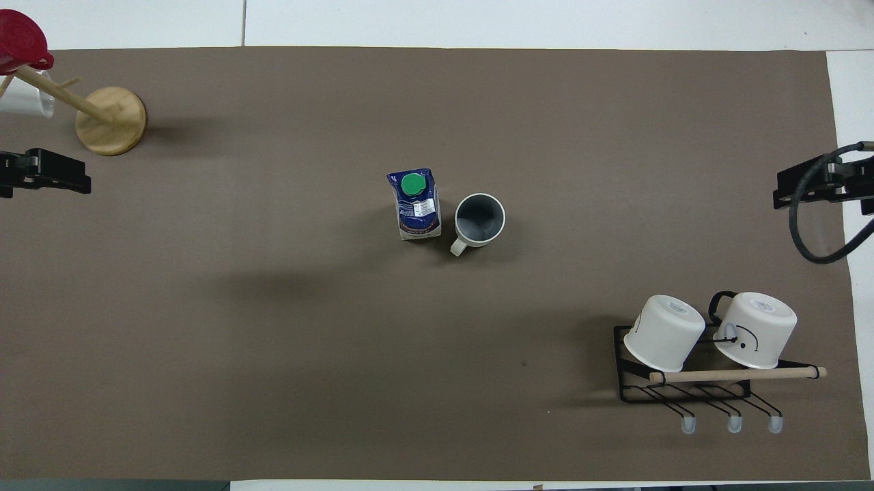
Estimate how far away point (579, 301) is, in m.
0.844
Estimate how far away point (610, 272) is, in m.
0.849
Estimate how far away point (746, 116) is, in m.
0.881
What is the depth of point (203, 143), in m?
0.880
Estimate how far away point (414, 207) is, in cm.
67.9
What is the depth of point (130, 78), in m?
0.892
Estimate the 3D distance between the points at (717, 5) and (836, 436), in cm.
82.3
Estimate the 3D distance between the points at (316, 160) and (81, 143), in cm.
44.5
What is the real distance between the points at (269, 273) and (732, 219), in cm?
85.1
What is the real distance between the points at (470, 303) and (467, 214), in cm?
16.3
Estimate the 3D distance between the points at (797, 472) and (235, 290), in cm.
103.7
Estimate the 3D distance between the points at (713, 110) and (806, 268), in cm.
33.5
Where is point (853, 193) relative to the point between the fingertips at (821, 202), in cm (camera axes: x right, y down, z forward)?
-3.4, -0.2, -7.7
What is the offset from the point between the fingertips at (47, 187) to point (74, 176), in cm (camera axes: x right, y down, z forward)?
7.2, -0.5, -5.1
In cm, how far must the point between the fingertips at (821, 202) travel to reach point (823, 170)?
11.9
